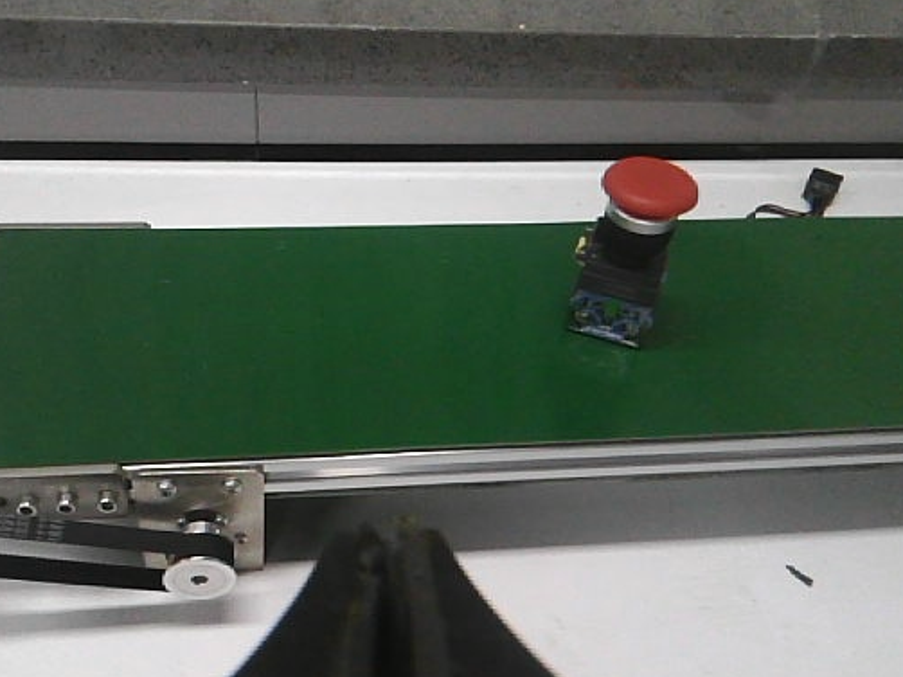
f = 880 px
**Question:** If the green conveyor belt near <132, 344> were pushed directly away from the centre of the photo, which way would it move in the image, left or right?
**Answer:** left

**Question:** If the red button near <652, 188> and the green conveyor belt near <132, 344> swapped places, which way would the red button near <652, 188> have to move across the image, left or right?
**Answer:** left

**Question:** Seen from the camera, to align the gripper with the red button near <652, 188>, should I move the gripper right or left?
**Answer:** right

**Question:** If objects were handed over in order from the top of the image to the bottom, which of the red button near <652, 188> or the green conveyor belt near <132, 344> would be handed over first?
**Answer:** the red button

